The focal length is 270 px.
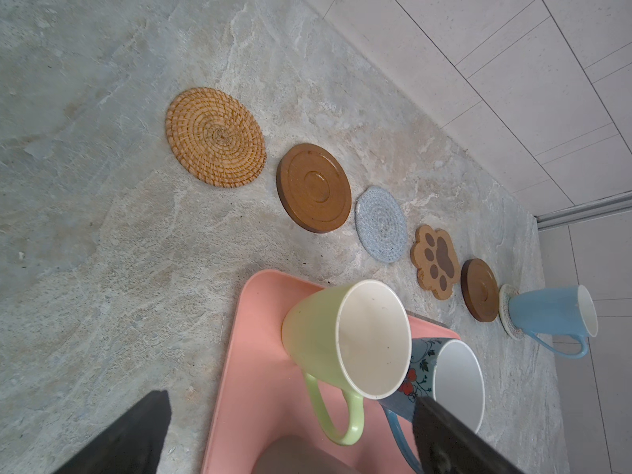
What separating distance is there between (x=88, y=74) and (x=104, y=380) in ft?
0.81

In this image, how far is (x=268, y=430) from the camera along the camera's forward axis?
24.0 centimetres

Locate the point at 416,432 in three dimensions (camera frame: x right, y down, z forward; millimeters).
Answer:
(34, 62, 91)

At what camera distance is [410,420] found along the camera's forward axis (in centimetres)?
26.1

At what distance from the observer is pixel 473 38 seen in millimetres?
498

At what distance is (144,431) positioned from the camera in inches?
2.74

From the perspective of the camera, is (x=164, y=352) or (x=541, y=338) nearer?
(x=164, y=352)

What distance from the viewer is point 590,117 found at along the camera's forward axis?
0.59 meters

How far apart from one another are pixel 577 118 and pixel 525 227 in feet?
0.84

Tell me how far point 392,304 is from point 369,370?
0.187 feet

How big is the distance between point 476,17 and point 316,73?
0.29 meters

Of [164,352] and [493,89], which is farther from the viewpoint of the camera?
[493,89]

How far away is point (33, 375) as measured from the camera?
16.0 cm

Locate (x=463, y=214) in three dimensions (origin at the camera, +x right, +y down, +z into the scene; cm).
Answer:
(29.8, -4.0, 57.3)

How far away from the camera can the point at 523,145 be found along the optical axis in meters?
0.66

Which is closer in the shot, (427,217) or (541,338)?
(427,217)

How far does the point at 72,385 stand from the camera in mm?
170

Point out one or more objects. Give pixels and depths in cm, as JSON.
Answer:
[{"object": "light green cup", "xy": [311, 324], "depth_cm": 22.0}]
